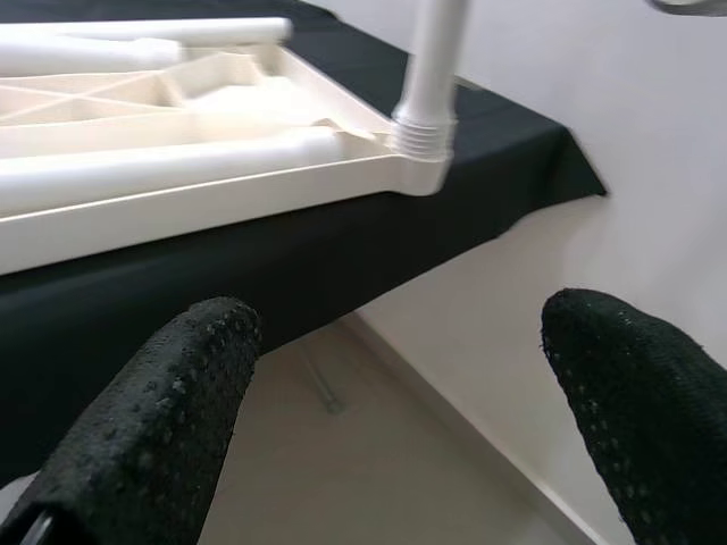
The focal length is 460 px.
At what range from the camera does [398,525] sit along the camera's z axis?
84.4cm

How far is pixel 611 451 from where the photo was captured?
77 mm

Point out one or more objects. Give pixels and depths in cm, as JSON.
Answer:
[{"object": "upright leg", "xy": [431, 80], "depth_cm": 37.5}]

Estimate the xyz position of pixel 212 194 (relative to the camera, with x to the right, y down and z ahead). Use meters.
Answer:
(-0.100, -0.051, 0.299)

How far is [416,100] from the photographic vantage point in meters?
0.386

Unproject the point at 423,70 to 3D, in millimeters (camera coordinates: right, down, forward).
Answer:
(43, -162, 373)

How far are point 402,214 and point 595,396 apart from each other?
12.98 inches

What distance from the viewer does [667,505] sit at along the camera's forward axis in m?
0.065

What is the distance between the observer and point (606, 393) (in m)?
0.079

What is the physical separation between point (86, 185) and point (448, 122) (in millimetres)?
276

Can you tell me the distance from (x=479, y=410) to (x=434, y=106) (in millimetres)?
688

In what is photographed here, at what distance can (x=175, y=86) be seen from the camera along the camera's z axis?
1.470 feet

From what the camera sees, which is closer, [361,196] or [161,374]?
[161,374]

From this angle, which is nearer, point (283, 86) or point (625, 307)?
point (625, 307)

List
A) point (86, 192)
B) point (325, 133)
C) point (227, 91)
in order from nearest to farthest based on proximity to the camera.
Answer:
point (86, 192) < point (325, 133) < point (227, 91)

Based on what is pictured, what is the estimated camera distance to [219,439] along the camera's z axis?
79 millimetres

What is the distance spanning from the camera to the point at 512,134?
1.829 ft

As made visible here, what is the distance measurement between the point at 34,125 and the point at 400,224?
28.5cm
